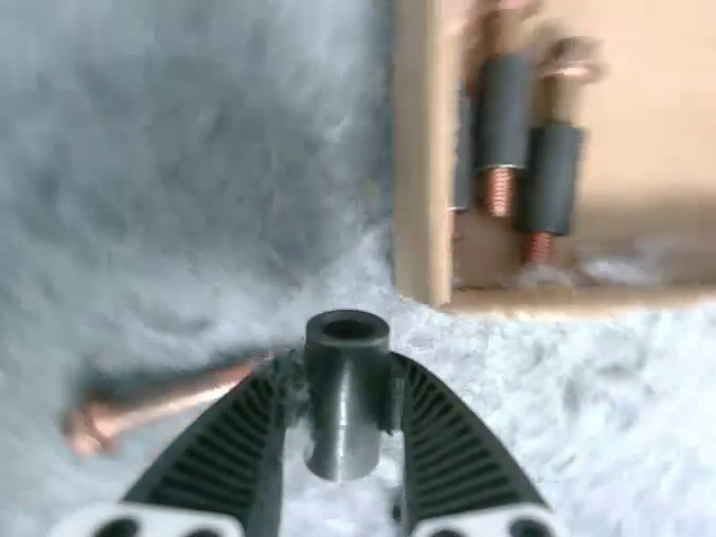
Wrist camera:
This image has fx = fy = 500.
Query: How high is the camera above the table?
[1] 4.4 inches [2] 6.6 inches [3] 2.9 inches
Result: 2
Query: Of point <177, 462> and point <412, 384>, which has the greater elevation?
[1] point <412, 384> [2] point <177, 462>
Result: 2
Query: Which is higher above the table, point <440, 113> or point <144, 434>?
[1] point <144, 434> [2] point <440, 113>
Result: 2
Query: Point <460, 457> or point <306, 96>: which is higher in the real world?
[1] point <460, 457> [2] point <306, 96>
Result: 1
